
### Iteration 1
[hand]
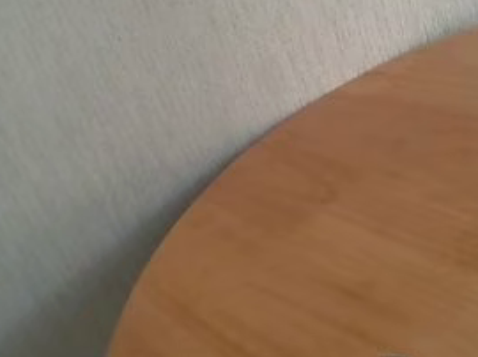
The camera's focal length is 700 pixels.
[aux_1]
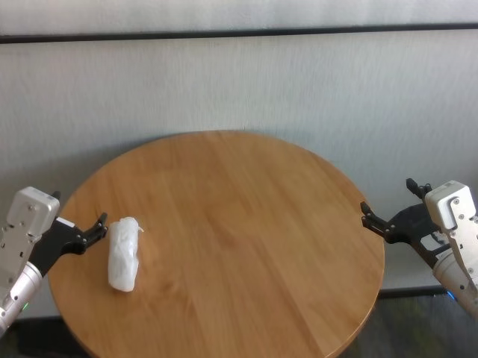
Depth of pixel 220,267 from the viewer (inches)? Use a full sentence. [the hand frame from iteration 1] Measured from the camera, pixel 220,267 is 16.9 inches away.

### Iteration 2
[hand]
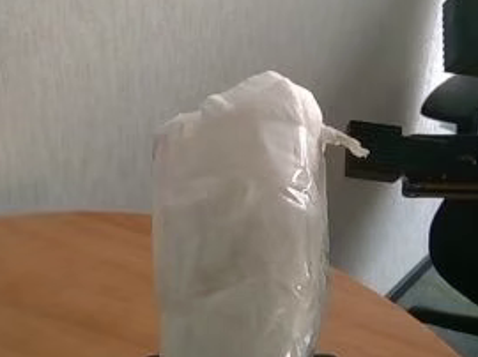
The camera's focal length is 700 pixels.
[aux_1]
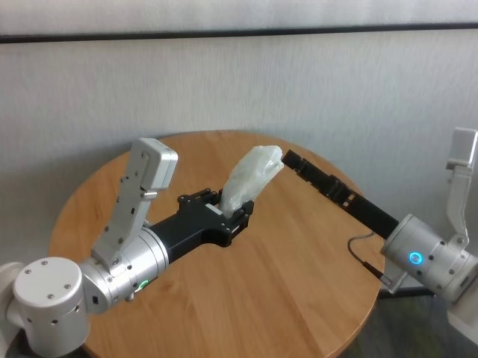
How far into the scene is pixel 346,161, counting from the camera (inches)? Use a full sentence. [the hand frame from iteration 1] The camera is separated from pixel 346,161 by 18.8 inches.
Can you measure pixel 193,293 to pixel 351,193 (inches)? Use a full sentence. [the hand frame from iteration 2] The 3D distance between pixel 193,293 and pixel 351,193 comes to 45.6 inches.
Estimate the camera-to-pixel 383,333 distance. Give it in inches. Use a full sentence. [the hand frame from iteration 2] From the lens, pixel 383,333 is about 18.5 inches away.
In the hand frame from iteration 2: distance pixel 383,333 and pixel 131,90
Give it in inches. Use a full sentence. Taking depth into account, pixel 383,333 and pixel 131,90 are 15.1 inches apart.
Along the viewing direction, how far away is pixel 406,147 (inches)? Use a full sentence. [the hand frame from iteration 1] The camera sees pixel 406,147 at a depth of 18.4 inches.
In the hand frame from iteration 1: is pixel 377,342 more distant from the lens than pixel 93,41 No
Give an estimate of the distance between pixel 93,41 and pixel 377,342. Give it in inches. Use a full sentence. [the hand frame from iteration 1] The real-world distance between pixel 93,41 and pixel 377,342 is approximately 11.1 inches.
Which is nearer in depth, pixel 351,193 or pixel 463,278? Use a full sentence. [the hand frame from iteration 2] For pixel 351,193 versus pixel 463,278, closer to the camera is pixel 463,278.
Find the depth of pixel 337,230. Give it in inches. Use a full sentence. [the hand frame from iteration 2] From the lens, pixel 337,230 is about 51.4 inches away.
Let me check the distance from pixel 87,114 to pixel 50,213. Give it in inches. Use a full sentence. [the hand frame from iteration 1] Taking depth into account, pixel 87,114 and pixel 50,213 are 3.2 inches apart.
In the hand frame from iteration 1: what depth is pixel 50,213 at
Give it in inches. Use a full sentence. In camera coordinates, pixel 50,213 has a depth of 20.2 inches.
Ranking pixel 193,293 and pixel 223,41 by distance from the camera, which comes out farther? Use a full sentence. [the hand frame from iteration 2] From the camera's viewpoint, the farther of pixel 193,293 and pixel 223,41 is pixel 223,41.
